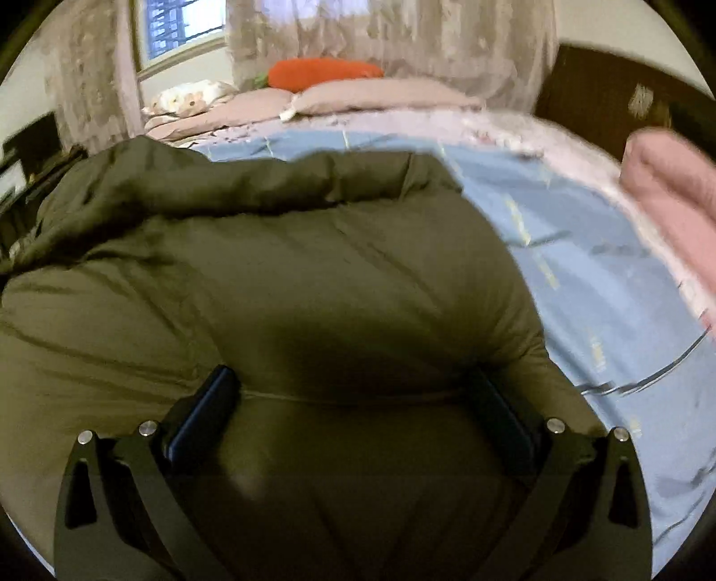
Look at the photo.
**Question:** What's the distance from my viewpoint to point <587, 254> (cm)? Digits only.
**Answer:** 21.1

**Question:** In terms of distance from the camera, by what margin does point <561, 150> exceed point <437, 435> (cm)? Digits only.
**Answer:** 44.5

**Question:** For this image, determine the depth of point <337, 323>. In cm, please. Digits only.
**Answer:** 10.0

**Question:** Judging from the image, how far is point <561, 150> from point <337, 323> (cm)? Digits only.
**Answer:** 83.6

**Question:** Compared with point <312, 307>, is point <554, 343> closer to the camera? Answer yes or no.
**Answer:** no

